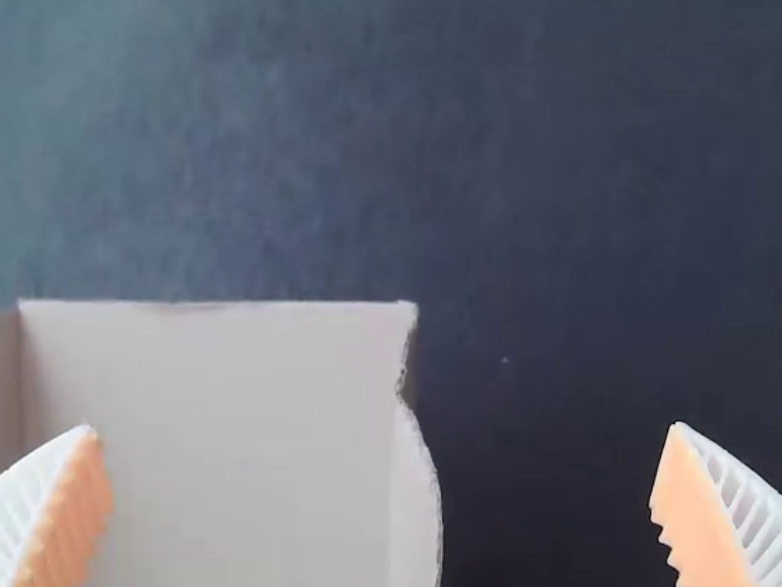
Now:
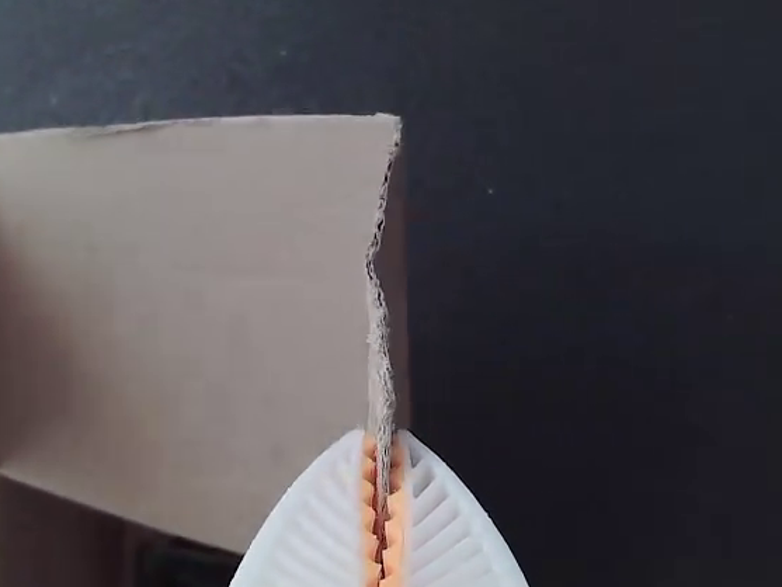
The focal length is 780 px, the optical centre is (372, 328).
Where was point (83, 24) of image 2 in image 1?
[130, 182]
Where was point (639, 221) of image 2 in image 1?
[648, 381]
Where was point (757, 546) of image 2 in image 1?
out of view
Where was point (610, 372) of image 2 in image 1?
[618, 526]
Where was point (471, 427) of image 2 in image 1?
[488, 578]
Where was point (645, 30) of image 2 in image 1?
[657, 189]
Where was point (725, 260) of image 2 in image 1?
[729, 413]
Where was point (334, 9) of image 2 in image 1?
[366, 179]
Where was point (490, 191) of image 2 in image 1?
[509, 359]
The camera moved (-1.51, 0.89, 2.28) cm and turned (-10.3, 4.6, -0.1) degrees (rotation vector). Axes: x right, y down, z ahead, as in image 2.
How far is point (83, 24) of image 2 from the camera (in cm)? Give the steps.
In image 1: (130, 182)
Lens distortion: too large to triangulate
Estimated depth ≈ 38.6 cm
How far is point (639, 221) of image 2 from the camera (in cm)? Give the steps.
In image 1: (648, 381)
Lens distortion: too large to triangulate
Estimated depth ≈ 27.9 cm
